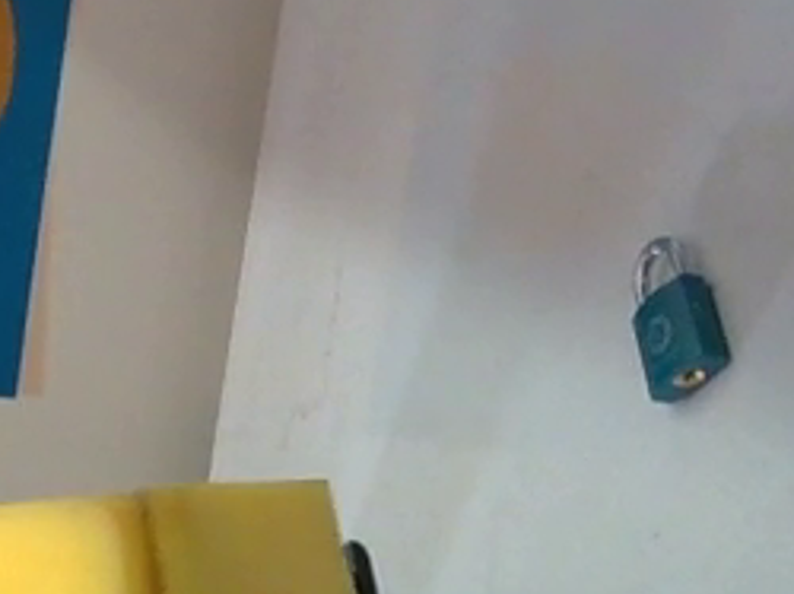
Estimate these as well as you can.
Set the gripper width for the teal padlock: how wide is it (cm)? Leave out the unit.
Answer: 2.4
Along the viewing direction, how far away is the teal padlock (cm)? Leave out the unit.
Answer: 31.1
